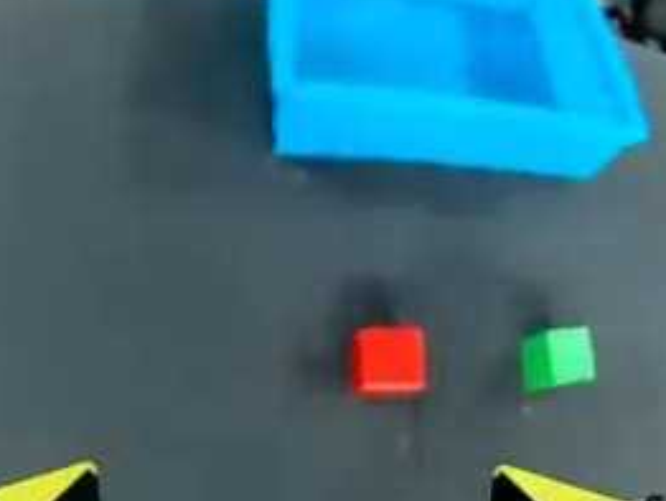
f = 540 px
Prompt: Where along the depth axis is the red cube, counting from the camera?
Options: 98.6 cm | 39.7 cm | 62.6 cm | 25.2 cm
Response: 25.2 cm

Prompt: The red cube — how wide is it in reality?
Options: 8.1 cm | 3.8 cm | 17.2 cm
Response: 3.8 cm

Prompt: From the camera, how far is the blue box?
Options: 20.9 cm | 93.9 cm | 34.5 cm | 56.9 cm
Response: 34.5 cm

